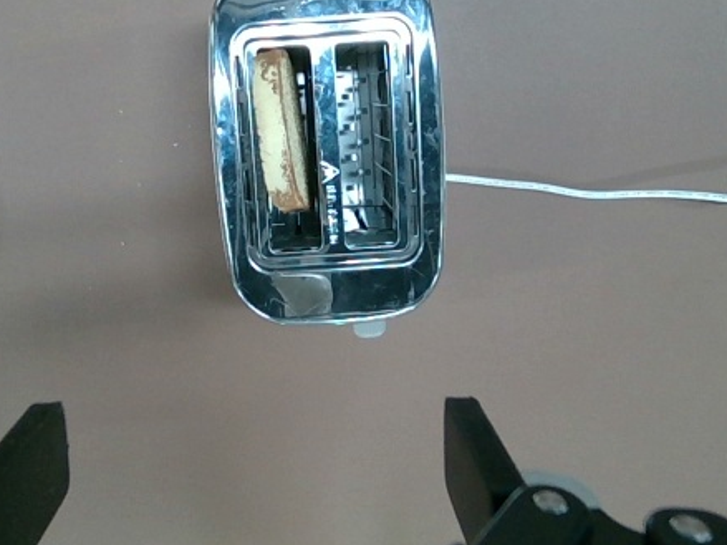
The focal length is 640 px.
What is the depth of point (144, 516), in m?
0.66
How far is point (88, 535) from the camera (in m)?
0.66
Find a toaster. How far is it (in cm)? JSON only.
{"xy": [325, 275], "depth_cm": 43.9}
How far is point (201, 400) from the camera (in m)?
0.64
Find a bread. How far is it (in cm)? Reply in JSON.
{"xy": [282, 130], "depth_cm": 40.8}
